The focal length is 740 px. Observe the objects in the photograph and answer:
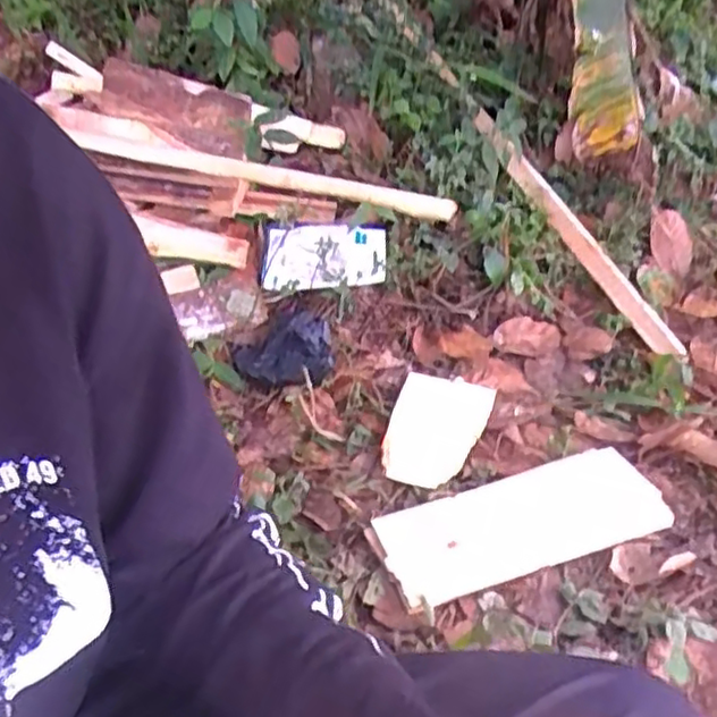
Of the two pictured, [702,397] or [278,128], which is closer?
[702,397]

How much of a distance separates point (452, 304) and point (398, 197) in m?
0.270

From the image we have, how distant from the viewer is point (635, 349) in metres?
1.058

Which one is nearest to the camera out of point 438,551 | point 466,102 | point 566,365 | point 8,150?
point 8,150

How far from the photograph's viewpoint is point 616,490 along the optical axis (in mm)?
832

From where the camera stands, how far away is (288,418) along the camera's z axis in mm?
980

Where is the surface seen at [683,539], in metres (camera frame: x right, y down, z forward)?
(0.342, 0.190, 0.773)

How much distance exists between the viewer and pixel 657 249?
125.8 cm

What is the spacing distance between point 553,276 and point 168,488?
3.085ft

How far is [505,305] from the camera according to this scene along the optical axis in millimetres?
1174

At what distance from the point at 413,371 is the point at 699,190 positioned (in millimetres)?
630

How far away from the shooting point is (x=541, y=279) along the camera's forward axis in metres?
1.141

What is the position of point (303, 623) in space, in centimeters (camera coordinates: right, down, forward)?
(-2.6, 12.6, 35.0)

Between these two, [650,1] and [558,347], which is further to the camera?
[650,1]

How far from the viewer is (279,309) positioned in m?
1.133

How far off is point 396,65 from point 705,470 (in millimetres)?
820

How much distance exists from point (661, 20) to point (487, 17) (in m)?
0.389

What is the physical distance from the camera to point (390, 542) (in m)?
0.792

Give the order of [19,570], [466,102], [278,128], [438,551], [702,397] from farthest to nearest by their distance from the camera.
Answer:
1. [466,102]
2. [278,128]
3. [702,397]
4. [438,551]
5. [19,570]

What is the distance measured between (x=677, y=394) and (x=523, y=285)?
0.901 feet

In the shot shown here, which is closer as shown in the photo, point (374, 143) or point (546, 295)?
point (546, 295)

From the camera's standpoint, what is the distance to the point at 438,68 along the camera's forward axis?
1.346 meters

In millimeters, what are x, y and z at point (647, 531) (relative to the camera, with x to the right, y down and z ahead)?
(308, 185, 785)
